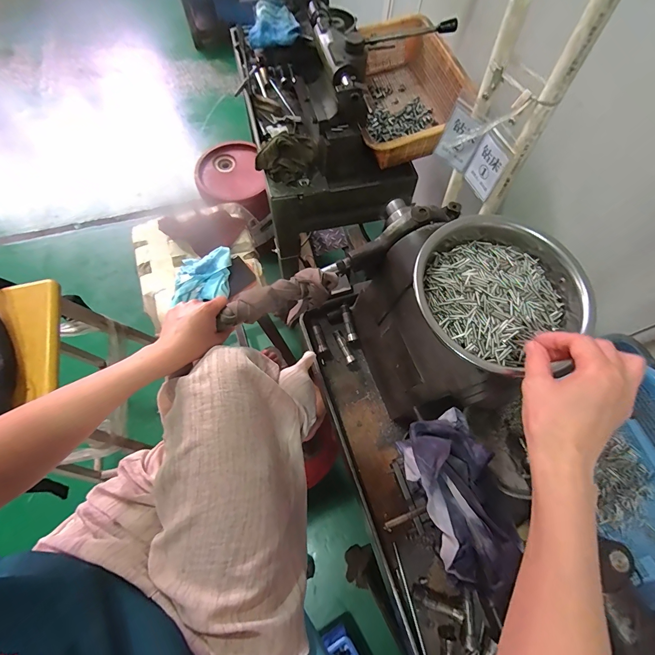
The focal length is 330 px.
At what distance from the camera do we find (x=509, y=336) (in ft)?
1.116

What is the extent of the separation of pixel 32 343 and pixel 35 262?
1242 millimetres

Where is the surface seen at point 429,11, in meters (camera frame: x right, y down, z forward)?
(0.314, -0.970, 1.019)

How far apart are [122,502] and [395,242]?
476mm

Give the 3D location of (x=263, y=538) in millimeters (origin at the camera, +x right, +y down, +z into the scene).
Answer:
(-72, 237, 372)

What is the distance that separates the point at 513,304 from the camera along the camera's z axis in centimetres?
34.8

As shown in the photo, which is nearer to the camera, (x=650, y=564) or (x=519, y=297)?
(x=519, y=297)

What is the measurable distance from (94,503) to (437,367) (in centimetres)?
46.4

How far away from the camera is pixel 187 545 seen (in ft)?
1.168

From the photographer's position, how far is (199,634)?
0.328 meters

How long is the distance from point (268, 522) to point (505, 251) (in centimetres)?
41.5

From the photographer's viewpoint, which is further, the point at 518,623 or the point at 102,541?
the point at 102,541

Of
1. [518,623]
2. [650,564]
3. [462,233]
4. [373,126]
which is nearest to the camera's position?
[518,623]

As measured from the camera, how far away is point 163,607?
1.118ft

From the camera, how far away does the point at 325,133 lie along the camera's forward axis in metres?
0.728

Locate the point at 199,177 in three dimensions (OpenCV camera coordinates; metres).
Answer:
(-0.497, -0.584, 1.292)

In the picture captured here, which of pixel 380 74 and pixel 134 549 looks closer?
pixel 134 549

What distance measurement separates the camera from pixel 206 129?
6.099ft

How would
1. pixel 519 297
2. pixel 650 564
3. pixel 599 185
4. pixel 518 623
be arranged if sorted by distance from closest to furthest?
pixel 518 623
pixel 519 297
pixel 650 564
pixel 599 185

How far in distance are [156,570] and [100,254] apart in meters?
1.559

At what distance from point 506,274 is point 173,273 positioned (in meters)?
0.635

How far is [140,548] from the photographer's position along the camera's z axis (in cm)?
38.5

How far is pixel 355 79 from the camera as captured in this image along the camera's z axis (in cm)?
60.4
